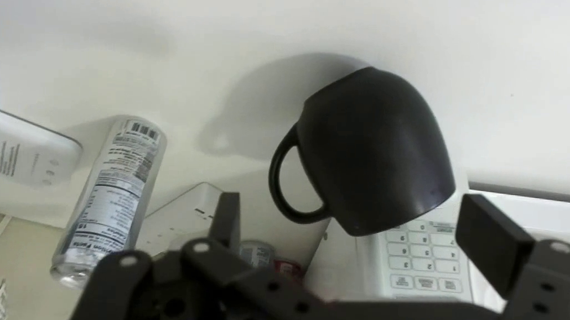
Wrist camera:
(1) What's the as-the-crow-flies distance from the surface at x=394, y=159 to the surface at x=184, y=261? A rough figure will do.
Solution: 19 cm
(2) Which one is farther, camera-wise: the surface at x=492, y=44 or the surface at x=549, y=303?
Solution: the surface at x=492, y=44
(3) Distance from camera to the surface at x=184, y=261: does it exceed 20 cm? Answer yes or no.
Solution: no
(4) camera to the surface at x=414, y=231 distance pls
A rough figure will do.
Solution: 34 cm
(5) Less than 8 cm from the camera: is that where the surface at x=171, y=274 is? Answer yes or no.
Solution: no
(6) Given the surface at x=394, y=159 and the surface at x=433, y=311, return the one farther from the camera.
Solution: the surface at x=394, y=159
